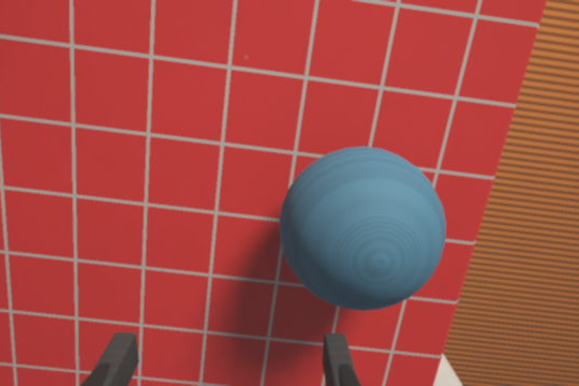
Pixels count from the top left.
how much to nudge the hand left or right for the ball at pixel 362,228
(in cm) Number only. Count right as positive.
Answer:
3.0
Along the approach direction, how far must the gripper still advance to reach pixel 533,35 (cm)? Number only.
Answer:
3.4
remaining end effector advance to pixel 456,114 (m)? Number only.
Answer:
0.034
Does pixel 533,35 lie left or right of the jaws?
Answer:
right
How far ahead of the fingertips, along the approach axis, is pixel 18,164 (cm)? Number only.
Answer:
3.4
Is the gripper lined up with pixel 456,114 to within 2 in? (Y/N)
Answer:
N
